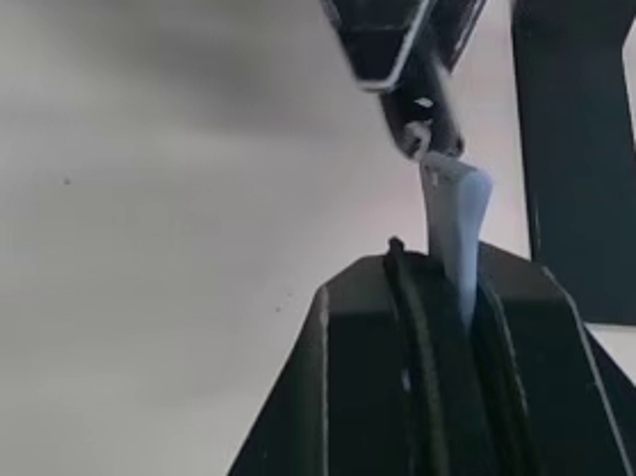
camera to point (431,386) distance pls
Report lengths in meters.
From the viewpoint of this photo, point (431,386) is 0.068 m away.
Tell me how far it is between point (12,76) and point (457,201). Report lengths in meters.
Straight-line distance, point (12,76) to point (457,201): 0.109 m.
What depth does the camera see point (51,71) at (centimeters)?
In camera coordinates, point (51,71) has a depth of 16.6 cm.
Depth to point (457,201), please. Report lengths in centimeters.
Point (457,201) sits 8.0 cm from the camera.
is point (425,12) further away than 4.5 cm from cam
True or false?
true
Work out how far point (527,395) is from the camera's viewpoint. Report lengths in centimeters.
The z-distance from the camera to point (527,395) is 6.6 cm.
